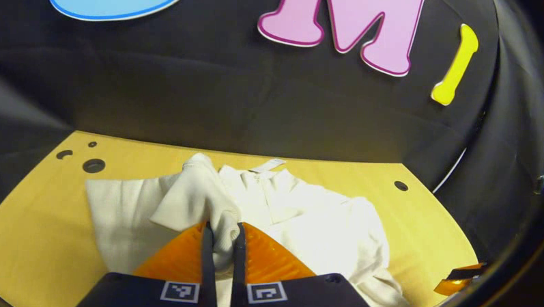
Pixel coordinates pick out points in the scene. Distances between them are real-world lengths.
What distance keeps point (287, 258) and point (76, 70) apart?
48.2 centimetres

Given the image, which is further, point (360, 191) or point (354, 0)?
point (360, 191)

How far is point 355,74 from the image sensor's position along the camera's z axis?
0.402 m

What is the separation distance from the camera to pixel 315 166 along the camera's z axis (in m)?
0.586

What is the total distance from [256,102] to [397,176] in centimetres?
54.6

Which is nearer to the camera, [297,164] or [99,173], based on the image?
[99,173]

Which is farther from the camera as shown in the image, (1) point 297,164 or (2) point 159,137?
(1) point 297,164

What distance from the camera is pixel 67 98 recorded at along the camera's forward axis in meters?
0.310

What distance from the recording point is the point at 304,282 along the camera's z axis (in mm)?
75

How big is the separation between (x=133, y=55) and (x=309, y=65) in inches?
12.77

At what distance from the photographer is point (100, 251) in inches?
8.26

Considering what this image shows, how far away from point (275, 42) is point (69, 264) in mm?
525

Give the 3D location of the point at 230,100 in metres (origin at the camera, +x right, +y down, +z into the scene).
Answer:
(-0.079, -0.116, 0.407)

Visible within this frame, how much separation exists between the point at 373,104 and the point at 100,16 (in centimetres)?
57.9

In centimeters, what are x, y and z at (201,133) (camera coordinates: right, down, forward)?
(-15.7, -4.9, 46.9)

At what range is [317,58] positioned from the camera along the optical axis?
0.364 metres

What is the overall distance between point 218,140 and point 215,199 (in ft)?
1.182

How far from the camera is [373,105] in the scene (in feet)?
1.508

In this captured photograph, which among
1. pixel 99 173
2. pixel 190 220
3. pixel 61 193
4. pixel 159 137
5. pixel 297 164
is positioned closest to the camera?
pixel 190 220

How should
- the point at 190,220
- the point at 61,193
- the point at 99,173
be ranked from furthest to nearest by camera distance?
the point at 99,173
the point at 61,193
the point at 190,220

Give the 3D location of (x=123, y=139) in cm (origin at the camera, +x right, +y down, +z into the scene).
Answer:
(-36.7, -3.3, 45.3)

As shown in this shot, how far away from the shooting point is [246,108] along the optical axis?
1.405 ft

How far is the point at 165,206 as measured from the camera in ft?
0.501
